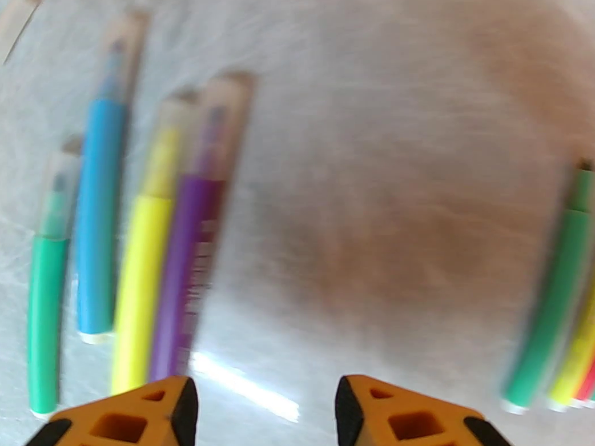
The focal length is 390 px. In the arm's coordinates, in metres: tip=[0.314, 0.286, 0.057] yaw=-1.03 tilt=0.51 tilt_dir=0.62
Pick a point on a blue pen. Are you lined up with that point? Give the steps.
Blue pen: pixel (95, 213)
Going straight down, the gripper lands at: (268, 320)
Gap right in the image ≈ -0.065 m
Gap up in the image ≈ 0.043 m
Image right, in the arm's axes = (cos(yaw), sin(yaw)) = (cos(-1.03), sin(-1.03)) = (0.515, -0.857)
Image up, in the arm's axes = (-sin(yaw), cos(yaw)) = (0.857, 0.515)
Move = gap right · image right + gap up · image up = -0.065 · (0.515, -0.857) + 0.043 · (0.857, 0.515) = (0.003, 0.078) m
New position = tip + move = (0.314, 0.286) + (0.003, 0.078) = (0.317, 0.364) m
Length of the move = √(0.003² + 0.078²) = 0.078 m
Lined up (within 0.02 m)? 0.078 ≥ 0.02, so no
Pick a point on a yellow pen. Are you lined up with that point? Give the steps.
Yellow pen: pixel (137, 292)
Going straight down, the gripper lands at: (268, 320)
Gap right in the image ≈ -0.048 m
Gap up in the image ≈ 0.013 m
Image right, in the arm's axes = (cos(yaw), sin(yaw)) = (cos(-1.03), sin(-1.03)) = (0.515, -0.857)
Image up, in the arm's axes = (-sin(yaw), cos(yaw)) = (0.857, 0.515)
Move = gap right · image right + gap up · image up = -0.048 · (0.515, -0.857) + 0.013 · (0.857, 0.515) = (-0.014, 0.048) m
New position = tip + move = (0.314, 0.286) + (-0.014, 0.048) = (0.300, 0.334) m
Length of the move = √((-0.014)² + 0.048²) = 0.050 m
Lined up (within 0.02 m)? 0.050 ≥ 0.02, so no
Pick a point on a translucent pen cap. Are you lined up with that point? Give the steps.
Translucent pen cap: pixel (64, 164)
Going straight down, the gripper lands at: (268, 320)
Gap right in the image ≈ -0.087 m
Gap up in the image ≈ 0.063 m
Image right, in the arm's axes = (cos(yaw), sin(yaw)) = (cos(-1.03), sin(-1.03)) = (0.515, -0.857)
Image up, in the arm's axes = (-sin(yaw), cos(yaw)) = (0.857, 0.515)
Move = gap right · image right + gap up · image up = -0.087 · (0.515, -0.857) + 0.063 · (0.857, 0.515) = (0.009, 0.107) m
New position = tip + move = (0.314, 0.286) + (0.009, 0.107) = (0.323, 0.393) m
Length of the move = √(0.009² + 0.107²) = 0.107 m
Lined up (within 0.02 m)? 0.107 ≥ 0.02, so no
